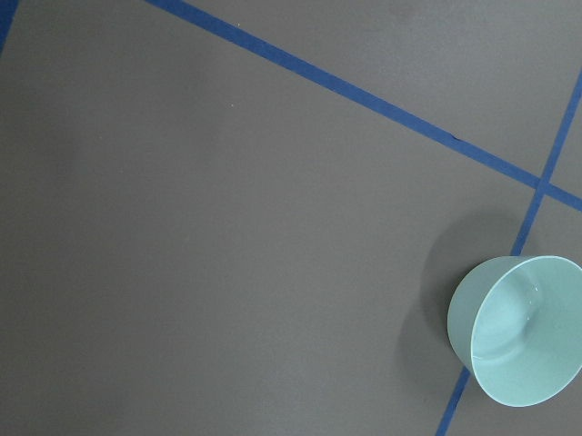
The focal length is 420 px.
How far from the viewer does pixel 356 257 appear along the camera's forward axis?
12.45 inches

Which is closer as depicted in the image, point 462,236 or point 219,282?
point 219,282

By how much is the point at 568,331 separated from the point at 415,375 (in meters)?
0.132

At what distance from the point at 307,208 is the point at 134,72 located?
142 millimetres

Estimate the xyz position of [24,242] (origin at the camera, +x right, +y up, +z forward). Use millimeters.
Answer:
(-162, -14, 256)

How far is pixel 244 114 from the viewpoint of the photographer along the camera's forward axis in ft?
0.917

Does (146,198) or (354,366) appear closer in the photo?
(146,198)

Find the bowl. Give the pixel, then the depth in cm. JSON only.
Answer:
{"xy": [518, 328], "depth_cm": 36.2}

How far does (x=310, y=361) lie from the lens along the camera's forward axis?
1.045 feet

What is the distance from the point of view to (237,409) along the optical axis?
0.309 metres

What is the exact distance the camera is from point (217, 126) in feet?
0.906

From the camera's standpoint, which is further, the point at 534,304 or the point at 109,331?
the point at 534,304

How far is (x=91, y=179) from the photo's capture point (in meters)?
0.261

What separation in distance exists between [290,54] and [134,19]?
99 mm

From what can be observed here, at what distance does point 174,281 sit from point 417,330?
195 millimetres

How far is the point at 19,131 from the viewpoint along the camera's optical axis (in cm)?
24.7

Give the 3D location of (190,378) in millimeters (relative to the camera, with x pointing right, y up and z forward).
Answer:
(-70, -111, 296)

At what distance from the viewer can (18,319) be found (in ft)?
0.857
